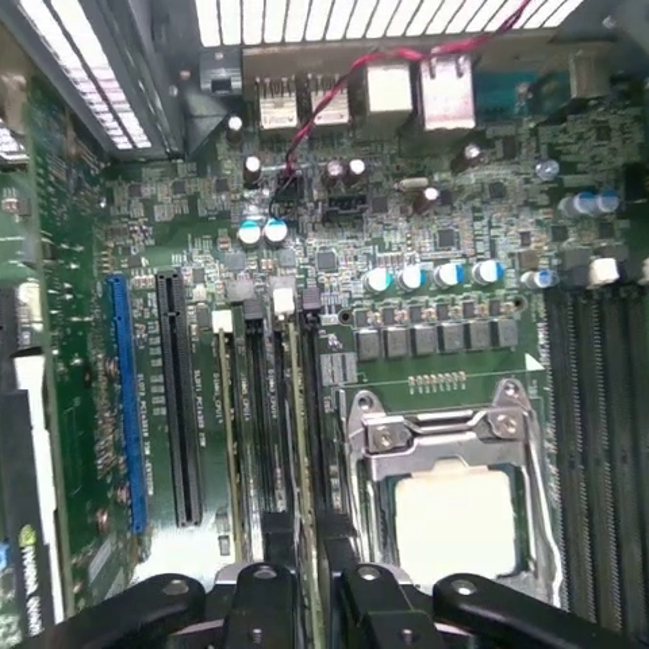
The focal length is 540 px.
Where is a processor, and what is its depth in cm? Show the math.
Pixel: (452, 506)
Edge pixels: (395, 530), (514, 516)
Apparent size = √((514 − 395)² + (530 − 516)²) = 120 px
Actual size ≈ 4.4 cm
Depth = focal length × actual size ÷ apparent size = 540 × 4.4 ÷ 120 = 19.8 cm
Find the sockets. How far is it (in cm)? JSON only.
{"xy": [276, 407], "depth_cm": 19.8}
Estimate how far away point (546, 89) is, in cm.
19.2
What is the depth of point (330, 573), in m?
0.118
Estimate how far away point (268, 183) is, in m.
0.199
